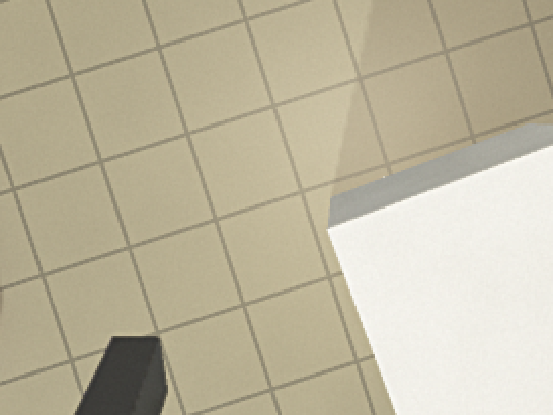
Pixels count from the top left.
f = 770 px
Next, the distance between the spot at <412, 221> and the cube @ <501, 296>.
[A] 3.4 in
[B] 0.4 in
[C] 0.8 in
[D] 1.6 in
C
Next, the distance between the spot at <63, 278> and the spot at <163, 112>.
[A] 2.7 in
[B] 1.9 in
B
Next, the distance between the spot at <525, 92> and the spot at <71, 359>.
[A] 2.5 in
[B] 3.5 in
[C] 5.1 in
C
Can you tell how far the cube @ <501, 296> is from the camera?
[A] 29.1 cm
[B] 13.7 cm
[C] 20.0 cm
B
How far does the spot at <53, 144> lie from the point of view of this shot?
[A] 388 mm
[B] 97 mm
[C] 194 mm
C
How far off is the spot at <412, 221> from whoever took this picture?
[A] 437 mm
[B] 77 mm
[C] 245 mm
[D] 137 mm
D
